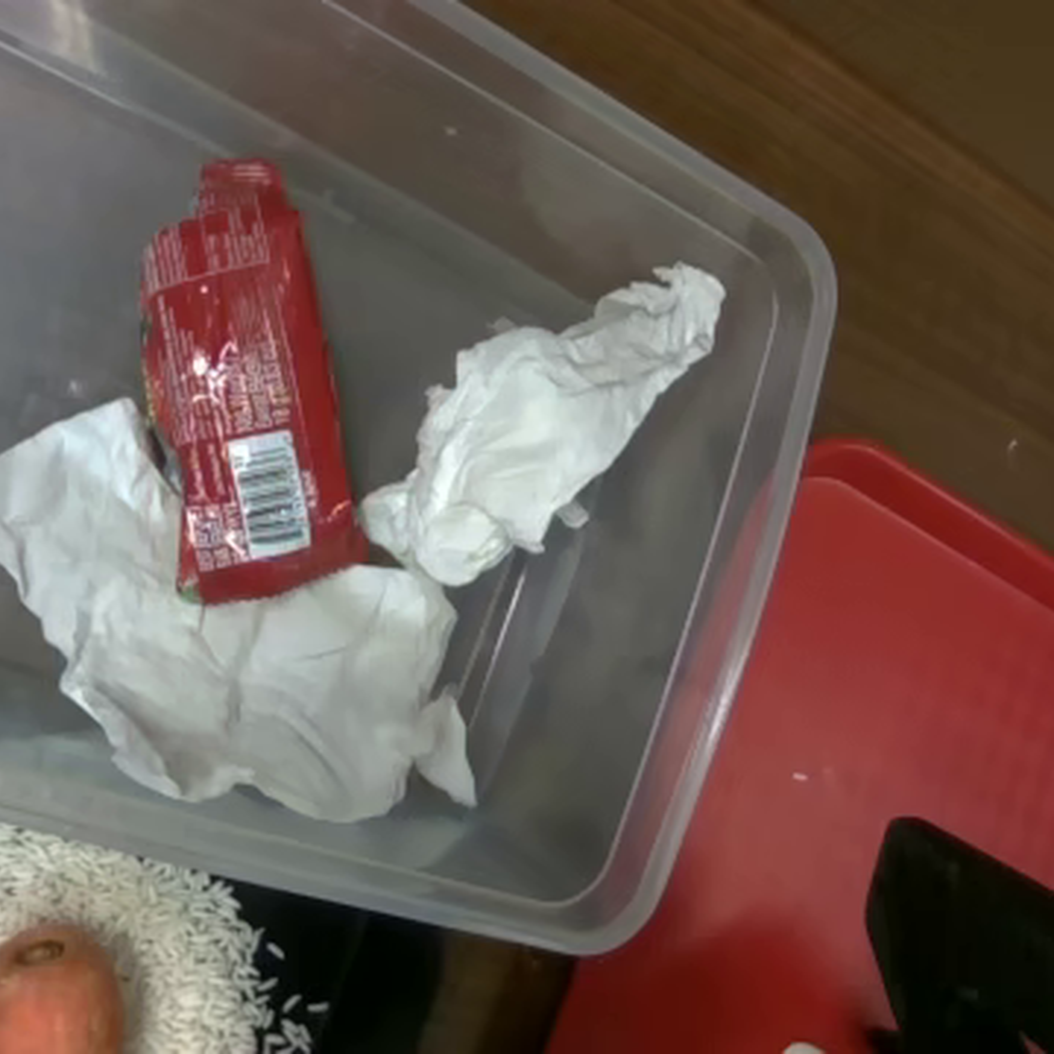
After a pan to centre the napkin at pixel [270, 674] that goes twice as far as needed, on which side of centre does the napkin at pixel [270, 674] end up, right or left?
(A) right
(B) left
A
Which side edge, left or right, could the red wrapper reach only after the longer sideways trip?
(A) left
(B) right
B
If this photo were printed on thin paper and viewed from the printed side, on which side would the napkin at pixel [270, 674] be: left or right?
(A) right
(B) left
B
